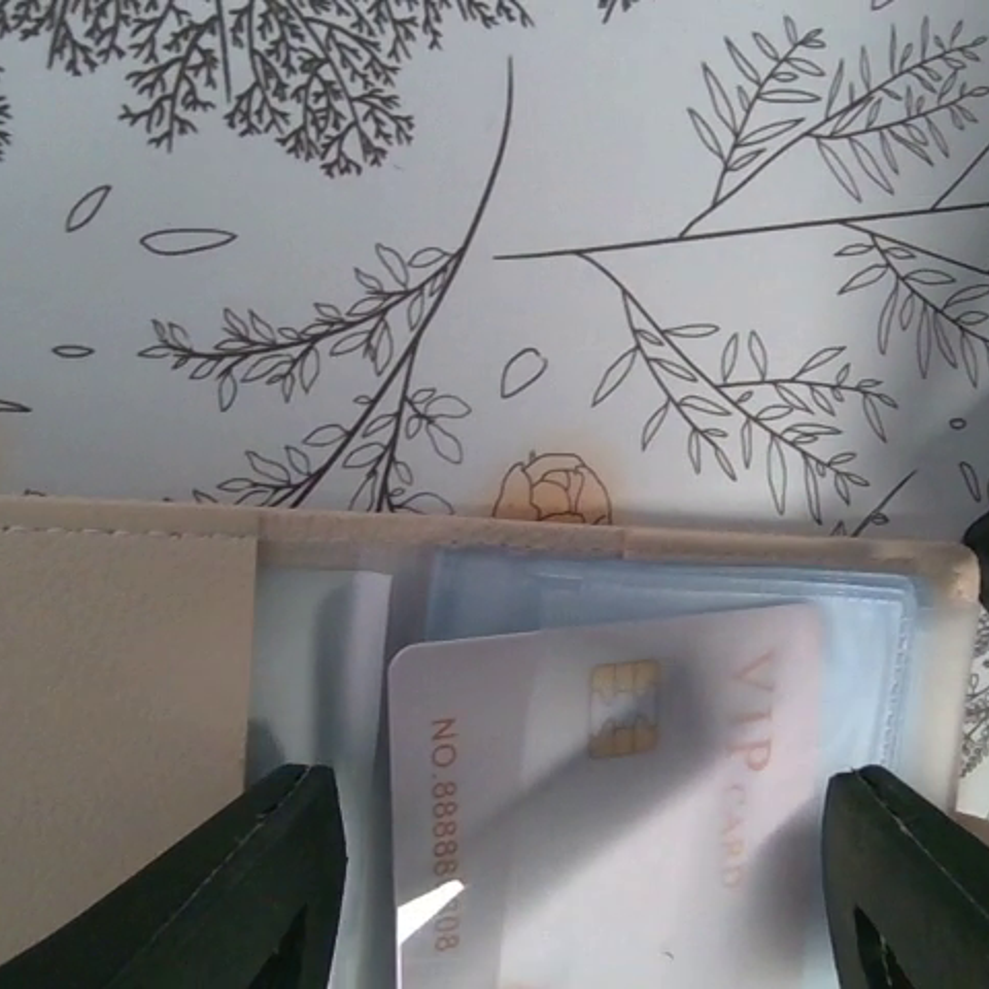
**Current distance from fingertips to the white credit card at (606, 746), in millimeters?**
16 mm.

